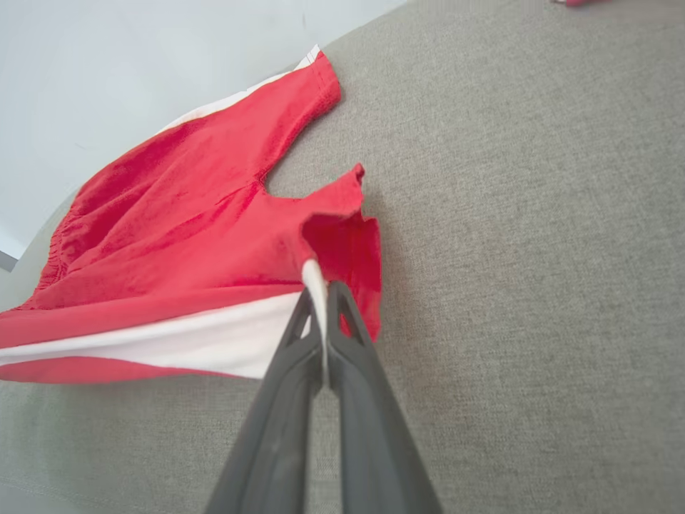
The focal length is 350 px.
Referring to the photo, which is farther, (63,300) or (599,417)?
(63,300)

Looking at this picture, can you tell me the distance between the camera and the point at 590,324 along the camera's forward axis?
132 millimetres

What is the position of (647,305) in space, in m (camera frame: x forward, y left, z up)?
(0.127, -0.114, -0.018)

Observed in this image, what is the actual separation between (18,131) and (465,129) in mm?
968

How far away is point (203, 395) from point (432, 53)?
0.954 feet

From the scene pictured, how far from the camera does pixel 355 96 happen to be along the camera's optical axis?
0.289 m

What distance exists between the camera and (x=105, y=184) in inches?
14.04

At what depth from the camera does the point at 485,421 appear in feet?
0.435

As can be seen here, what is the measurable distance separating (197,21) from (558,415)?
0.695 meters

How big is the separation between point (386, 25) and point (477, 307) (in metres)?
0.319

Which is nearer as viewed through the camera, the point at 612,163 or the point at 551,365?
the point at 551,365

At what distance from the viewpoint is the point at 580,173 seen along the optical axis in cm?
16.5

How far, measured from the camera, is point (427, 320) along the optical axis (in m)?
0.161

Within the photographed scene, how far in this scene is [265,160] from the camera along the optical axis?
0.279m

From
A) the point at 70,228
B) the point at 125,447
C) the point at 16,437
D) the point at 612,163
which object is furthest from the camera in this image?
the point at 70,228

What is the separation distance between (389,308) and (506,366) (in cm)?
5.8

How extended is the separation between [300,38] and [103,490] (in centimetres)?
62.8

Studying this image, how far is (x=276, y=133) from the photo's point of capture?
0.291 meters

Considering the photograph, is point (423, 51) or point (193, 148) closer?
point (423, 51)

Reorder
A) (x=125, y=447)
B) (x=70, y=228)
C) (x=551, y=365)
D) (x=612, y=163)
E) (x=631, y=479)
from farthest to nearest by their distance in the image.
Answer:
1. (x=70, y=228)
2. (x=125, y=447)
3. (x=612, y=163)
4. (x=551, y=365)
5. (x=631, y=479)

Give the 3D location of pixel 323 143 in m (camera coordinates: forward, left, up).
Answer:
(0.268, 0.014, 0.085)

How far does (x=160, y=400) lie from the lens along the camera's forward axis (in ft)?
0.698

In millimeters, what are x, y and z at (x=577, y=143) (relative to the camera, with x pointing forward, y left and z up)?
(174, -115, 56)
